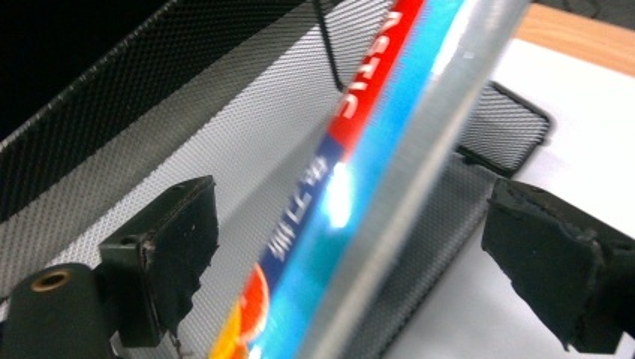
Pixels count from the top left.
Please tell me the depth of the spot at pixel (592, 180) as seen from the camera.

22.5cm or so.

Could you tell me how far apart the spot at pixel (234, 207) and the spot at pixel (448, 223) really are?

Around 17.3cm, point to point.

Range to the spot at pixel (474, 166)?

Somewhere near 24.5cm.

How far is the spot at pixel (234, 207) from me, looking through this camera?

Roughly 28.2cm from the viewpoint.

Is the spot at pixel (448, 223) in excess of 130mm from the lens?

yep

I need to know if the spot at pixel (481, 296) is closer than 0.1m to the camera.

nope

